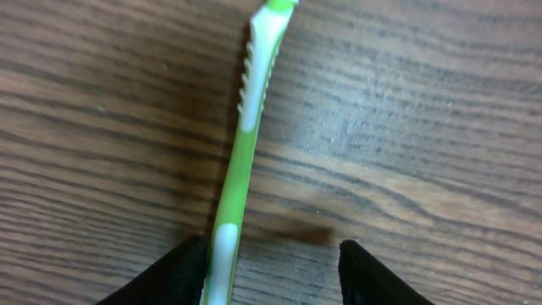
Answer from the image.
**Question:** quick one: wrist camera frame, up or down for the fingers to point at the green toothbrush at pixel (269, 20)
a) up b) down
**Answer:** a) up

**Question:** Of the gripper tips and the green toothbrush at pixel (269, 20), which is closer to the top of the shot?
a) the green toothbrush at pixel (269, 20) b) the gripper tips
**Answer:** a) the green toothbrush at pixel (269, 20)

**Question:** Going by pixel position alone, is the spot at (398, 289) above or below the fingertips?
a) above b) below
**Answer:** b) below

